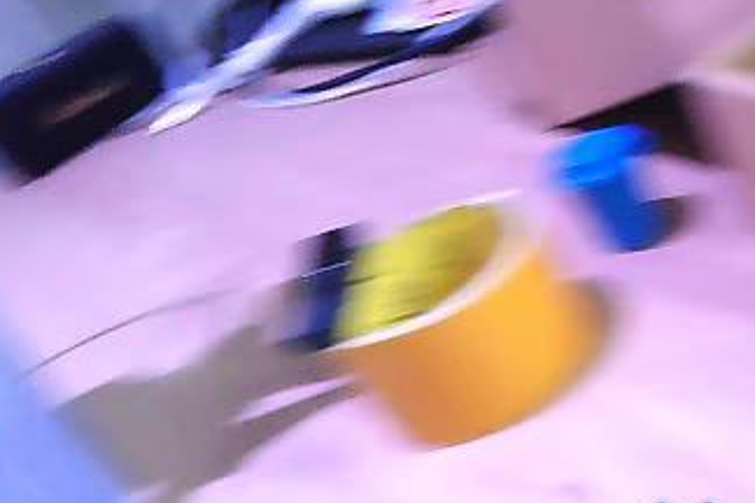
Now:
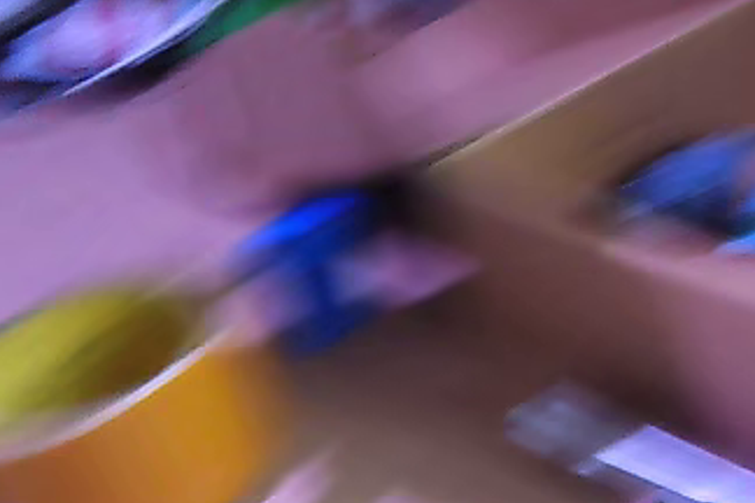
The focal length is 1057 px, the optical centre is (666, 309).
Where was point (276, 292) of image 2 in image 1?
[583, 204]
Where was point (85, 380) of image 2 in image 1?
[430, 285]
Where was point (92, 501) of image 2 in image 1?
[444, 384]
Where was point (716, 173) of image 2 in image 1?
out of view
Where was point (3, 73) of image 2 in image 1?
[359, 40]
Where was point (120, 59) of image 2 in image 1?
[448, 14]
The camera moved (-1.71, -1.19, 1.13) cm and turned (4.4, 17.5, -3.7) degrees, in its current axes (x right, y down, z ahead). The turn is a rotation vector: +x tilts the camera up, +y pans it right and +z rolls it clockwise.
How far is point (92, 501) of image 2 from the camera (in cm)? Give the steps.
Same point in image 1: (444, 384)
Lens distortion: small
Without the rotation = (444, 384) rotated by (-4.4, -17.5, 3.7) degrees = (60, 453)
Parallax in y = 453 - 501 = -48 px
Pixels from centre = 453 - 309 = 144 px
Depth = (focal length * move down - pixels from centre * move ahead) / parallax = (1057 * (-1.19) - 144 * 1.13) / (-48) = (-1257.83 - 162.72) / (-48) = -1420.55 / (-48) = 29.6 cm
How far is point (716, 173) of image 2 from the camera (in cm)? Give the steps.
Same point in image 1: out of view, so can't triangulate
Depth: about 40.2 cm
